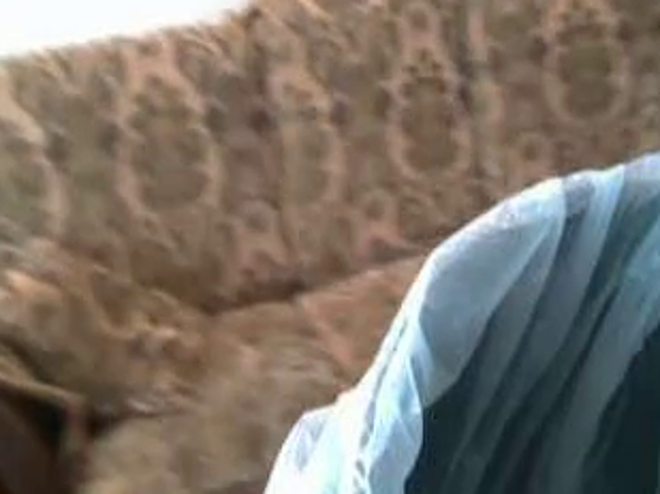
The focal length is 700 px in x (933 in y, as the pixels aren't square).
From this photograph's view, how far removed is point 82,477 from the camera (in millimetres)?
1143

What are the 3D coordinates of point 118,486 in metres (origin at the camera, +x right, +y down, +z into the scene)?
(-0.349, 0.294, 1.109)

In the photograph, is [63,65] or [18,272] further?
[63,65]

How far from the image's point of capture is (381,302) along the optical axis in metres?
1.538

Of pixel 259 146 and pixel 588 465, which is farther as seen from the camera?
pixel 259 146

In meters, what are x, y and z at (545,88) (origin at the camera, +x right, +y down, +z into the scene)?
(0.558, -0.306, 1.857)

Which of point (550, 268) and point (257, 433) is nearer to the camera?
point (550, 268)

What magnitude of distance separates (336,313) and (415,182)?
38.3cm

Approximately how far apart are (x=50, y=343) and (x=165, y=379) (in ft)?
0.679

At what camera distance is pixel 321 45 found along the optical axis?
1.746 m

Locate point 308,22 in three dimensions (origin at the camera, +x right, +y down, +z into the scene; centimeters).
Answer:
(-5.6, -41.2, 174.6)

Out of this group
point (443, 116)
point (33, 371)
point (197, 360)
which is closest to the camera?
point (33, 371)

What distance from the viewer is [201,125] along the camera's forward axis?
5.435 feet

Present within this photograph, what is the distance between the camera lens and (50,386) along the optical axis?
3.908 feet

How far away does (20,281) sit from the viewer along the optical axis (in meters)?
1.238

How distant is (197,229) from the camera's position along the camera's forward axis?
5.401 feet

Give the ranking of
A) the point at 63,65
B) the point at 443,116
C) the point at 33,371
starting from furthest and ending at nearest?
1. the point at 443,116
2. the point at 63,65
3. the point at 33,371

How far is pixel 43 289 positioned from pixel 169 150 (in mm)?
479

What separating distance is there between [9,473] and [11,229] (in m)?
0.599

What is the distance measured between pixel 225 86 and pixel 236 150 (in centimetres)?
11.5

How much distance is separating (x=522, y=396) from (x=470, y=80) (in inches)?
64.94

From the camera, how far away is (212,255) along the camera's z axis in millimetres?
1654

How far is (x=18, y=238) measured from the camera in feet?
5.067
